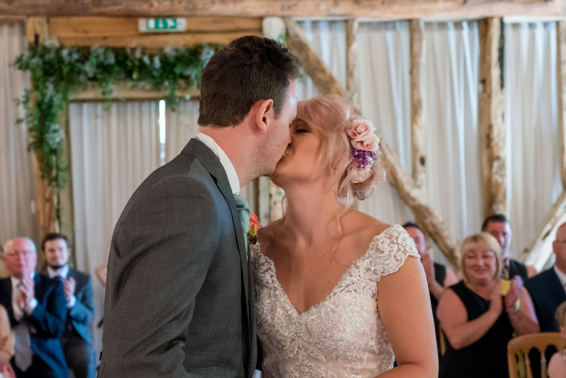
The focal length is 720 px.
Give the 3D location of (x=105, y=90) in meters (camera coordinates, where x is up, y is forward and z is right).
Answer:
(0.95, 6.98, -1.71)

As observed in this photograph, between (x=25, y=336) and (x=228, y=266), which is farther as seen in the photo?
(x=25, y=336)

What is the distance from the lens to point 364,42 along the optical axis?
304 inches

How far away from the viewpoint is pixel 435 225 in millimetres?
7542

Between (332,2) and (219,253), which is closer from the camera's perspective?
(219,253)

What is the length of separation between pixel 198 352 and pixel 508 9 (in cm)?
690

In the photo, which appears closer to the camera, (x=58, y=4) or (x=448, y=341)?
(x=448, y=341)

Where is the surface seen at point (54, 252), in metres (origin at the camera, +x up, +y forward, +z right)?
(-0.54, 6.08, -1.95)

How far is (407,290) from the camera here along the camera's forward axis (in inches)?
77.9

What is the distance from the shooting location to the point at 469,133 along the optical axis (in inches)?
309

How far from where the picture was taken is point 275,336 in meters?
2.12

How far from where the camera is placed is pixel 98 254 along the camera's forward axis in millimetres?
7177

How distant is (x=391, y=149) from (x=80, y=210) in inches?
128

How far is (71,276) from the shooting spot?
6042 mm

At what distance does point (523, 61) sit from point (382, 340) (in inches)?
256

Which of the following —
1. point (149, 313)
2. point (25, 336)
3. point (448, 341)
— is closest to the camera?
point (149, 313)

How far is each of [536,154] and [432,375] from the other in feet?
21.3

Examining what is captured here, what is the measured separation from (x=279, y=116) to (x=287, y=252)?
619 mm

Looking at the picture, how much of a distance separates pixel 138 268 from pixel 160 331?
0.44 ft

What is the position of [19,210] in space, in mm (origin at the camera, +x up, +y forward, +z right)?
(-214, 7202, -2658)

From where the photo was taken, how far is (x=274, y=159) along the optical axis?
72.7 inches

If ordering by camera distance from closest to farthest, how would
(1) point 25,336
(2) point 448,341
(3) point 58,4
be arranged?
(2) point 448,341
(1) point 25,336
(3) point 58,4

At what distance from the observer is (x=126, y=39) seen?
23.4 feet
